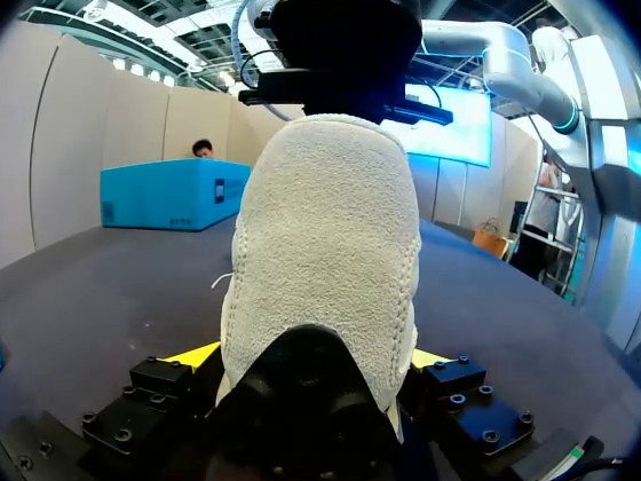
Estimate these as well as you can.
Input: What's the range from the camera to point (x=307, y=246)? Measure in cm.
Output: 6.2 centimetres
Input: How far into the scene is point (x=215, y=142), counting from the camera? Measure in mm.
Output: 2356 millimetres
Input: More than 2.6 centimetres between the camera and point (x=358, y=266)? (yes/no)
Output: yes
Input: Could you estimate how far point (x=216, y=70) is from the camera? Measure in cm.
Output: 375.8 centimetres
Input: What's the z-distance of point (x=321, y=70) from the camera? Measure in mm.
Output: 114 millimetres
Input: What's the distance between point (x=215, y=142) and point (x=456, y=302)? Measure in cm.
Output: 274.8 centimetres
